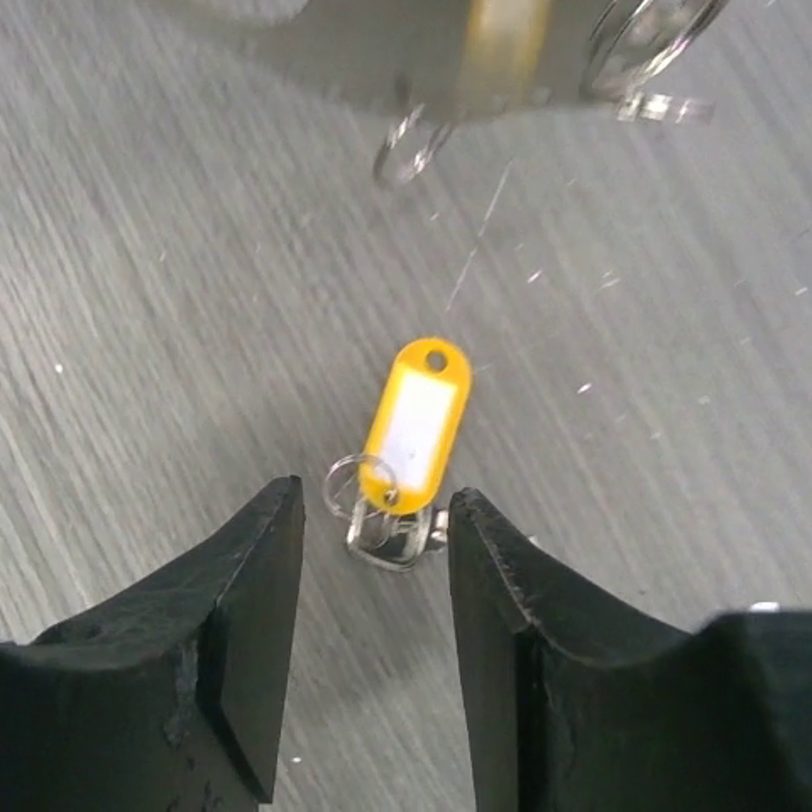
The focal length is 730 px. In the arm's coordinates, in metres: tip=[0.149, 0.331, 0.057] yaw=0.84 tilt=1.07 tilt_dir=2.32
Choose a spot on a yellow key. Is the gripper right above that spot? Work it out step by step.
Yellow key: at (428, 381)
Where the gripper would land: (348, 514)
Gap right in the picture ~ 0.020 m
Gap up in the picture ~ 0.034 m
Picture right, in the arm's axes = (cos(yaw), sin(yaw)) = (cos(0.84), sin(0.84)) = (0.667, 0.745)
Picture up, in the arm's axes = (-sin(yaw), cos(yaw)) = (-0.745, 0.667)
Move = gap right * picture right + gap up * picture up = 0.020 * (0.667, 0.745) + 0.034 * (-0.745, 0.667) = (-0.012, 0.038) m
Goal = tip + move = (0.149, 0.331) + (-0.012, 0.038) = (0.137, 0.369) m
Distance to move = sqrt((-0.012)**2 + 0.038**2) = 0.040 m
Lined up (within 0.02 m)? 0.040 >= 0.02, so no
